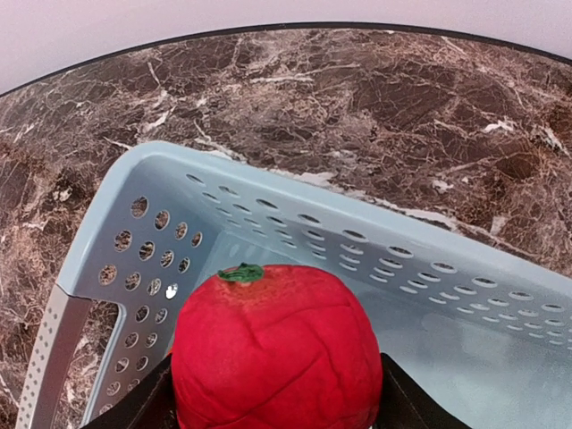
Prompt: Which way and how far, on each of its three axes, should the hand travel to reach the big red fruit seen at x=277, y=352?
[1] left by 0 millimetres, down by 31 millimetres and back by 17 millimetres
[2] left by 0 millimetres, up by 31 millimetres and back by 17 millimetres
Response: 2

